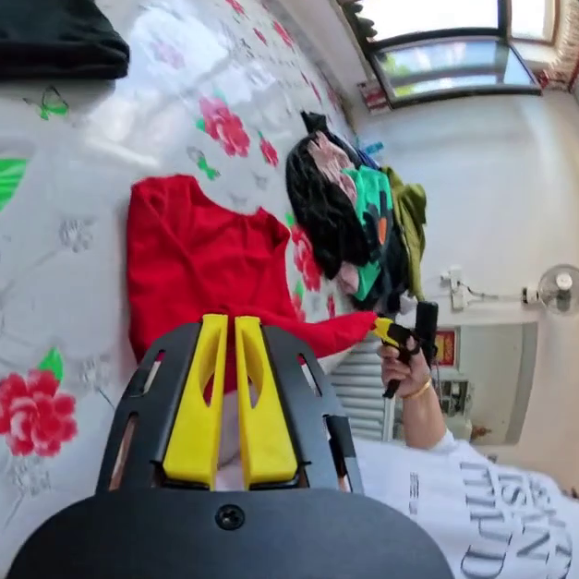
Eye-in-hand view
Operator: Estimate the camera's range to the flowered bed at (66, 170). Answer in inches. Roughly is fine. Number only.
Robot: 7
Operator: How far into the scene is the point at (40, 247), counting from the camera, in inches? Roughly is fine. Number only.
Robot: 6
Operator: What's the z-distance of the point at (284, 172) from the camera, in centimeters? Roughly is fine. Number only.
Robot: 64
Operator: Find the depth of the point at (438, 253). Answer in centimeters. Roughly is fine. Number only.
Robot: 199
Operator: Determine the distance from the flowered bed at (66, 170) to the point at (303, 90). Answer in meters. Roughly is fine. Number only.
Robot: 1.20
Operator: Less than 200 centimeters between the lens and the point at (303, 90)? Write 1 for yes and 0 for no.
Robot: 1
